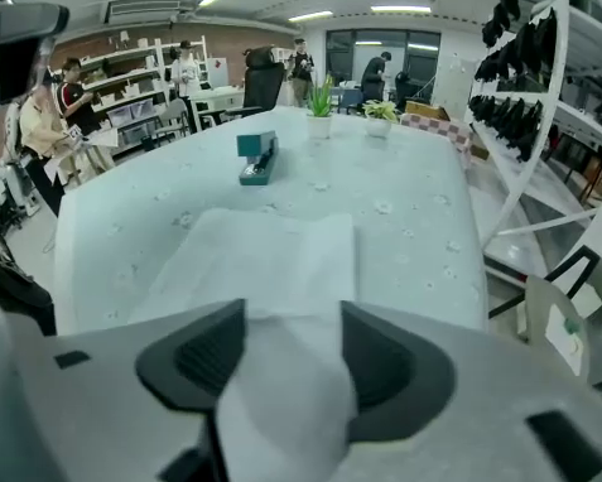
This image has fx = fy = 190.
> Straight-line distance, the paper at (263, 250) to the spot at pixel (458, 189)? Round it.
roughly 11 inches
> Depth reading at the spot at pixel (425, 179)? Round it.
roughly 10 inches
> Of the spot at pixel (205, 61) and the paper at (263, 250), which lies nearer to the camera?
the paper at (263, 250)
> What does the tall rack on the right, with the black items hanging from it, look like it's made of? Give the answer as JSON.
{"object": "tall rack on the right", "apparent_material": "white-painted metal"}
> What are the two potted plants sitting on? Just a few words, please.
On the table's far end
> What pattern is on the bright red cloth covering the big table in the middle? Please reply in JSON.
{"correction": "The table covering is not bright red; it is a pale blue-green.", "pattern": "scattered flowers"}
